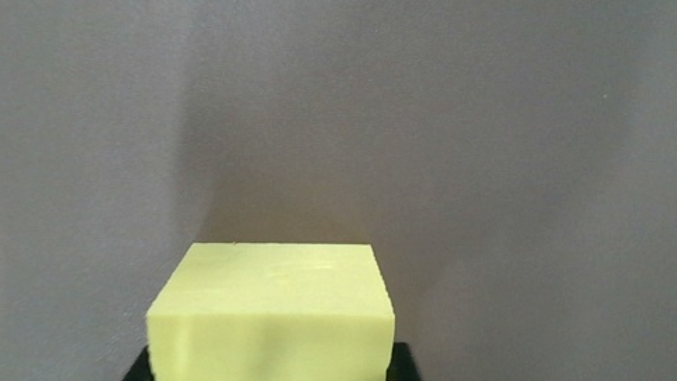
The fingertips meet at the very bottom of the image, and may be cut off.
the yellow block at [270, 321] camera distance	12.9 centimeters
